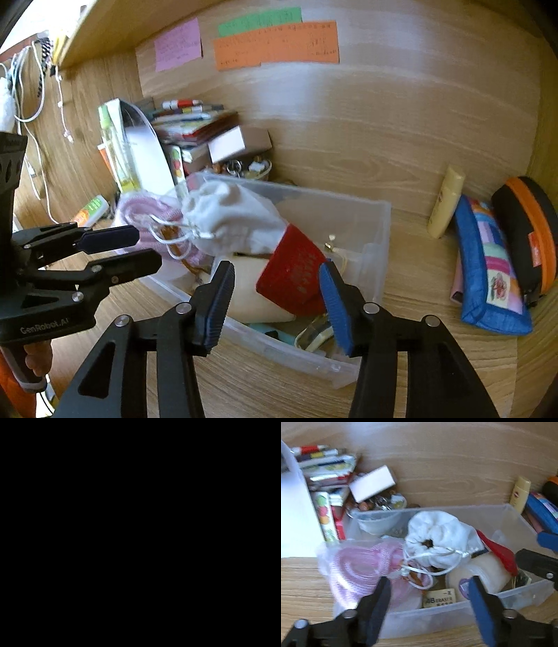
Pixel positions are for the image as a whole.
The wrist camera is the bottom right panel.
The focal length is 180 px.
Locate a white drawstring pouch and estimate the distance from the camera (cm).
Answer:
(442,534), 16.3 cm

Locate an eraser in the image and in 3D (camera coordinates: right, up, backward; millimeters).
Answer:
(439, 600), at (23, -80, -198)

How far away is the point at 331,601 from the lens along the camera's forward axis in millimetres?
210

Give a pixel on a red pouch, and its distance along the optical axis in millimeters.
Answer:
[499, 548], 210 millimeters

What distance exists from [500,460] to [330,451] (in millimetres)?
344

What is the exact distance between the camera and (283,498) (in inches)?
7.76

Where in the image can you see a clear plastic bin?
(487,508)

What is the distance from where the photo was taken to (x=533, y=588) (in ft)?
0.490

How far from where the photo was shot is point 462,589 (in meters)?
0.196

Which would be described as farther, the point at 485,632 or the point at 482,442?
the point at 482,442

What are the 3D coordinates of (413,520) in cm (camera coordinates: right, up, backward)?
(-0.7, 1.6, -19.1)

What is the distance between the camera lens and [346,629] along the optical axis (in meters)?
0.064

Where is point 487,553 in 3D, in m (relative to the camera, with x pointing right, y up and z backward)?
(0.087, -0.024, -0.213)

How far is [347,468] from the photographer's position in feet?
0.742

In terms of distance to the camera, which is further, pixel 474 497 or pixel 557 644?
pixel 474 497

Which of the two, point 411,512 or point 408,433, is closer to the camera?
point 411,512

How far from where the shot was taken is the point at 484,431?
0.963ft

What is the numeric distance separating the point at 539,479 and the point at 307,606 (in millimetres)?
566

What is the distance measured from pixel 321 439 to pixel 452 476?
284 millimetres

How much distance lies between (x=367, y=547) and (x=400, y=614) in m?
0.074

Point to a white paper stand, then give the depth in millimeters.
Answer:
(286,511), 211 millimeters

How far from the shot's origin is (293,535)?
0.239 meters
